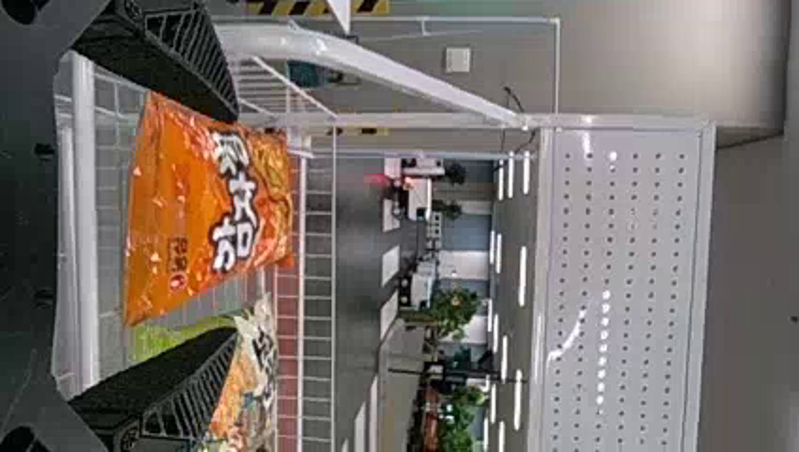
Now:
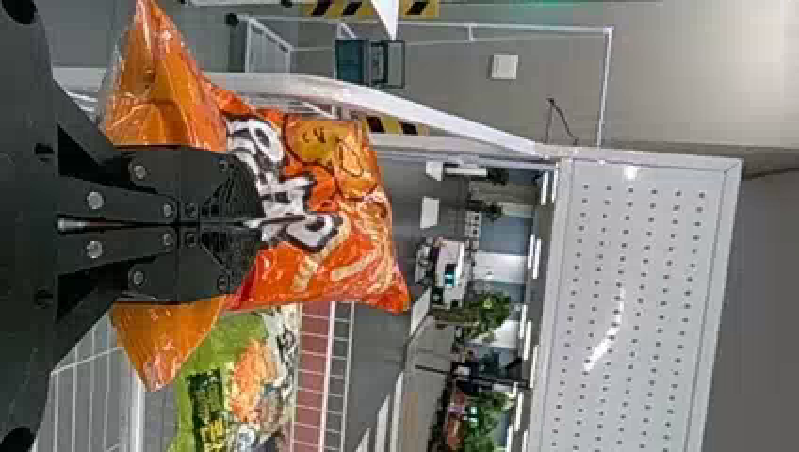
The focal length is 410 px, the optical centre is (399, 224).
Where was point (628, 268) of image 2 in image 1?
[617, 235]
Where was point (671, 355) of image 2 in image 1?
[664, 321]
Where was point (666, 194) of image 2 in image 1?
[646, 158]
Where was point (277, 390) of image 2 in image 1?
[259, 400]
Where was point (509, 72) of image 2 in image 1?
[463, 66]
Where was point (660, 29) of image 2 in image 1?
[602, 19]
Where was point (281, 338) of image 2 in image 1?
[258, 341]
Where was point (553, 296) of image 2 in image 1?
[544, 270]
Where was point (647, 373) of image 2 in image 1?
[642, 344]
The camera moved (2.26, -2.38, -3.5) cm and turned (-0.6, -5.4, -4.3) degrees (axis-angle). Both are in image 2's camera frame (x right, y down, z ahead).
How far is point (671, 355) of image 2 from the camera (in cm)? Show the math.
In image 1: (664, 321)
Lens distortion: small
Corrected for the turn = (664, 321) rotated by (0.6, 5.4, 4.3) degrees = (713, 345)
Disparity in x = 713 − 671 = 42 px
Pixels from centre = 713 − 399 = 314 px
Depth = (focal length × move right − pixels from centre × move ahead) ÷ disparity = (410 × 2.26 − 314 × (-3.5)) ÷ 42 = (926.6 − (-1099)) ÷ 42 = 2025.6 ÷ 42 = 48.2 cm
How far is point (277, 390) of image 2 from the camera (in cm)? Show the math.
In image 1: (259, 400)
Lens distortion: small
Corrected for the turn = (259, 400) rotated by (0.6, 5.4, 4.3) degrees = (289, 381)
Disparity in x = 289 − 277 = 12 px
Pixels from centre = 289 − 399 = -110 px
Depth = (focal length × move right − pixels from centre × move ahead) ÷ disparity = (410 × 2.26 − (-110) × (-3.5)) ÷ 12 = (926.6 − 385) ÷ 12 = 541.6 ÷ 12 = 45.1 cm
